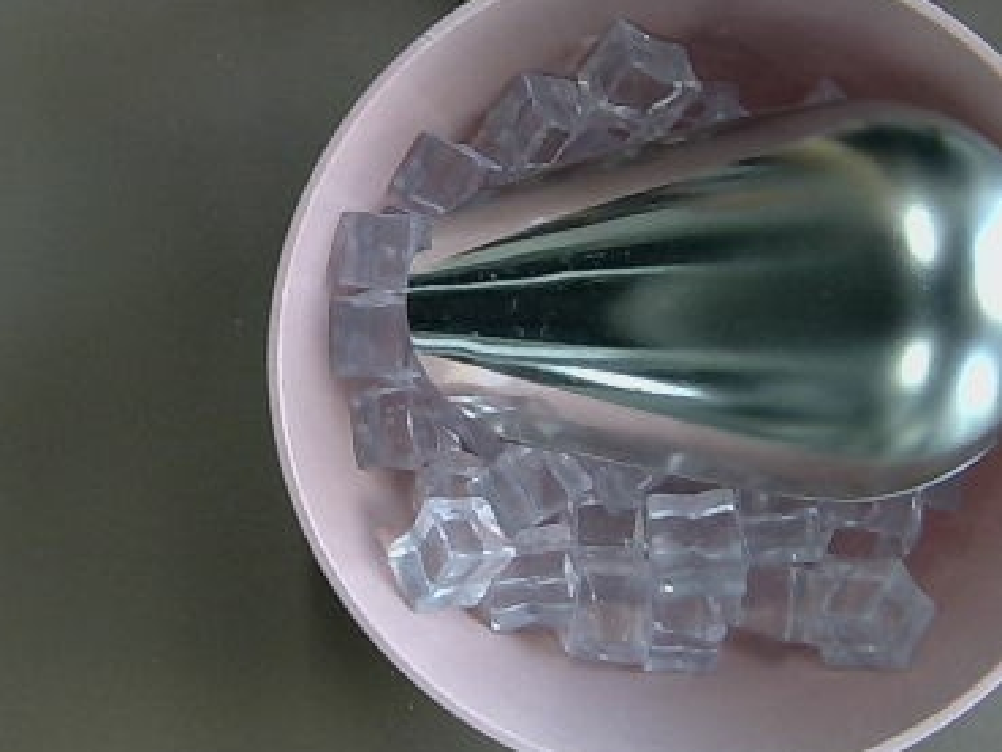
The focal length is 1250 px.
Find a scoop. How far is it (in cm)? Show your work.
Pixel: (813, 302)
Edges: (805, 112), (893, 493)
Apparent size = sqrt((893 - 805)^2 + (493 - 112)^2) = 391 px
True size: about 9.1 cm
Depth = focal length * true size / apparent size = 1250 * 9.1 / 391 = 29.1 cm
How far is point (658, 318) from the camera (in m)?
0.288
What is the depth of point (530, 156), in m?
0.331
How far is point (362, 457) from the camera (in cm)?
33.9
